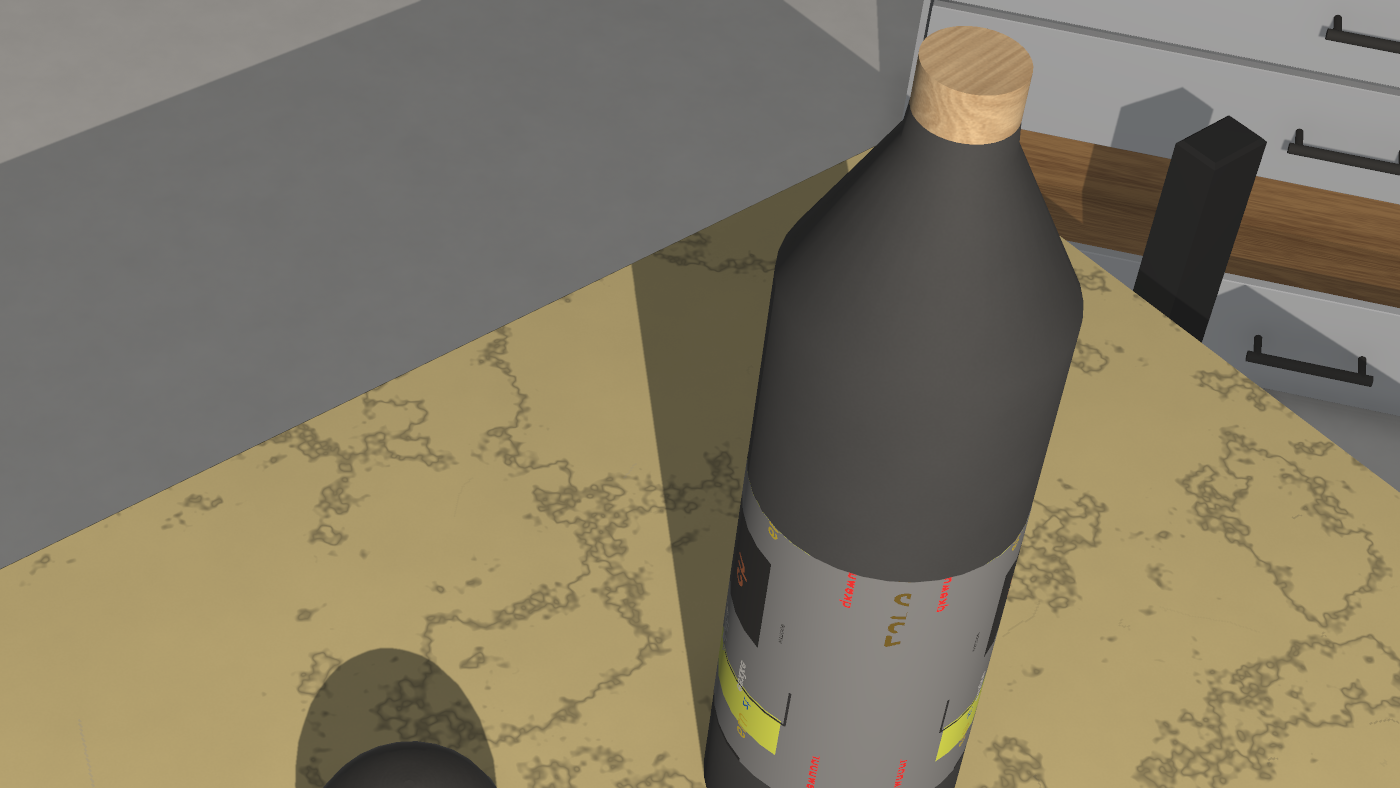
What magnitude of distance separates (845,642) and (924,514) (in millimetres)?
62

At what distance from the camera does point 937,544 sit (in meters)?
0.670

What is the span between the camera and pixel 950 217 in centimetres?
61.2

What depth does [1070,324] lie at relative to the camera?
25.33 inches

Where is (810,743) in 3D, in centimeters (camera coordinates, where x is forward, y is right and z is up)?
(74.0, 3.5, -11.1)

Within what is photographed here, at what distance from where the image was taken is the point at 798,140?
2.573 m

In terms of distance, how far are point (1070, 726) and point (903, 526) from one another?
213 millimetres

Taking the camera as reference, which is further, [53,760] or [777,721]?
[53,760]

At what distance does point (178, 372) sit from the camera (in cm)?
223.6

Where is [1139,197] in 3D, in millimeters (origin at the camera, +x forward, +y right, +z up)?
(2525, 478, 214)

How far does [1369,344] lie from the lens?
2.272 meters

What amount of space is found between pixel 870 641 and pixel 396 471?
270 mm

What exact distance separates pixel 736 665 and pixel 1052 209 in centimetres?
182.2

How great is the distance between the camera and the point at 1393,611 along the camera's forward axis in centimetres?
89.8

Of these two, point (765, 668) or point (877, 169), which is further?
point (765, 668)

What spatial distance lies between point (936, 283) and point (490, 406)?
352mm

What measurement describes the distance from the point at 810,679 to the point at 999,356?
0.143 meters

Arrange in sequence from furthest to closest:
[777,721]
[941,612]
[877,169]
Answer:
[777,721] > [941,612] > [877,169]

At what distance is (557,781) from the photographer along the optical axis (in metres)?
0.808

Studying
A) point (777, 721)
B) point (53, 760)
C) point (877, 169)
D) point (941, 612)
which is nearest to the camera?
point (877, 169)

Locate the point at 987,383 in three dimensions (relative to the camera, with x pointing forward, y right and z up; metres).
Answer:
(0.627, 0.078, 0.003)

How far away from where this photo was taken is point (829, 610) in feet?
2.280
